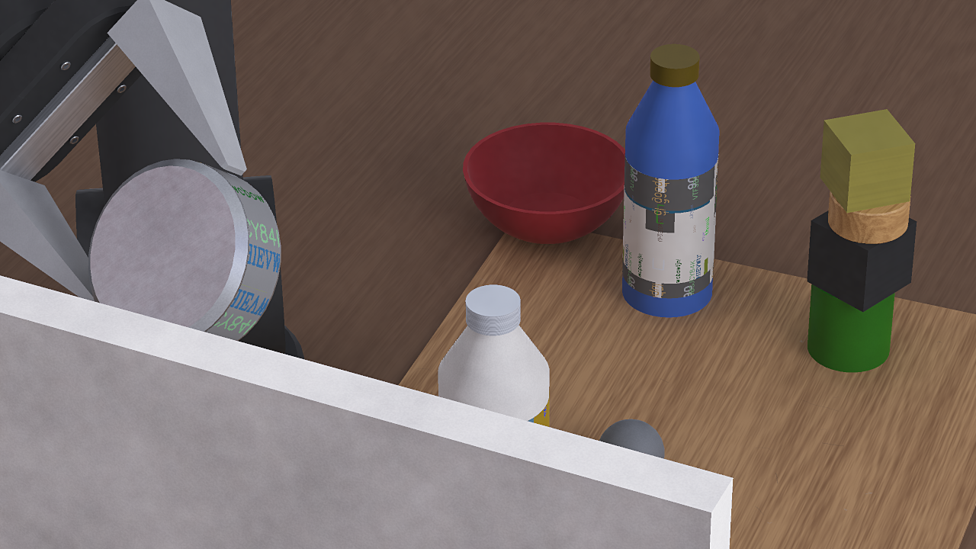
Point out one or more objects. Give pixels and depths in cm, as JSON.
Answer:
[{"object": "cube", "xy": [858, 264], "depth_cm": 169.8}, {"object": "bowl", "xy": [546, 180], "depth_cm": 191.7}]

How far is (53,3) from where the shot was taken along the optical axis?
128.4 centimetres

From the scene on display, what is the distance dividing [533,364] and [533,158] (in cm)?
38.2

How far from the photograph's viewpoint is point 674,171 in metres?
1.74

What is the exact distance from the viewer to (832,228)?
1.70 meters

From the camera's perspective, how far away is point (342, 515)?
101.2 cm

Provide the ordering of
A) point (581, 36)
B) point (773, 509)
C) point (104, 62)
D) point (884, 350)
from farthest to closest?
point (581, 36) → point (884, 350) → point (773, 509) → point (104, 62)

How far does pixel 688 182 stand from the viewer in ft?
5.73

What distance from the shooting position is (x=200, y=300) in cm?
123.0

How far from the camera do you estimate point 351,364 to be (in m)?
1.77

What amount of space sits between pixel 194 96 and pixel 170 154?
32.1cm

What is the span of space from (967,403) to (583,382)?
0.770ft

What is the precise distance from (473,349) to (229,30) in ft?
0.73

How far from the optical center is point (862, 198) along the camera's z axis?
1678mm

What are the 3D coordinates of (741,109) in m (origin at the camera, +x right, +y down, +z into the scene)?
(0.181, -0.118, 2.015)

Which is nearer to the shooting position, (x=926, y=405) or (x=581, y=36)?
(x=926, y=405)

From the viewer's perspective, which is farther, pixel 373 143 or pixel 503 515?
pixel 373 143

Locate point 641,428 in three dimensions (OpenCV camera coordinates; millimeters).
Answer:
(89, 90, 1645)
